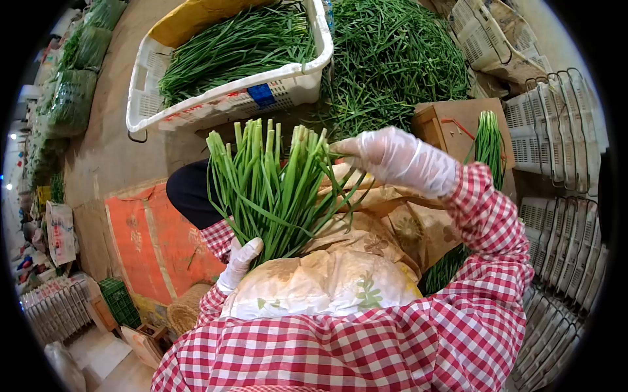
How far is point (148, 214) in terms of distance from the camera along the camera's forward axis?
84.9cm

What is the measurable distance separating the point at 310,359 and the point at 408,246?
0.360 metres

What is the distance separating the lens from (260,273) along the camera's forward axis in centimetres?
24.0

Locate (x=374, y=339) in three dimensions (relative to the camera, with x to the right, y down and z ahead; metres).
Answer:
(0.051, 0.109, 0.121)

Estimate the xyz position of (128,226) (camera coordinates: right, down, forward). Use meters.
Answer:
(-1.124, 0.176, 0.867)

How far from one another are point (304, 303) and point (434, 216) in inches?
12.37

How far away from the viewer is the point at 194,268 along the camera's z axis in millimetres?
848

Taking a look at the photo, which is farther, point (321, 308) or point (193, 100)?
point (193, 100)

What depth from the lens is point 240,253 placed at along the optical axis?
0.283 m

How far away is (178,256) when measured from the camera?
0.858 m

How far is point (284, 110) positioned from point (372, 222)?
0.571m

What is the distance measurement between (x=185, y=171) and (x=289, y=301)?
1.132 ft

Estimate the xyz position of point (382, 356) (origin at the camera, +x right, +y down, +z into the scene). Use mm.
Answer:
(54, 115, 105)

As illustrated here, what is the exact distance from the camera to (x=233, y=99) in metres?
0.507

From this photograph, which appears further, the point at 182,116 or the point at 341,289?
the point at 182,116

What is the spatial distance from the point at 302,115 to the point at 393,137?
0.603 metres

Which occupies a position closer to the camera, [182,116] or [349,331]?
[349,331]

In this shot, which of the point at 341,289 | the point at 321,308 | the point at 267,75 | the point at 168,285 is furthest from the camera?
the point at 168,285

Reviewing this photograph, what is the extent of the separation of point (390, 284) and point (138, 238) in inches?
51.92

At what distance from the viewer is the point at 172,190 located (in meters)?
0.364

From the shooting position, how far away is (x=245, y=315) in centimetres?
19.2

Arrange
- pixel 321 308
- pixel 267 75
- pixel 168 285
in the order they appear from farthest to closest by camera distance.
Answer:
pixel 168 285 > pixel 267 75 > pixel 321 308

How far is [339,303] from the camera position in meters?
0.185
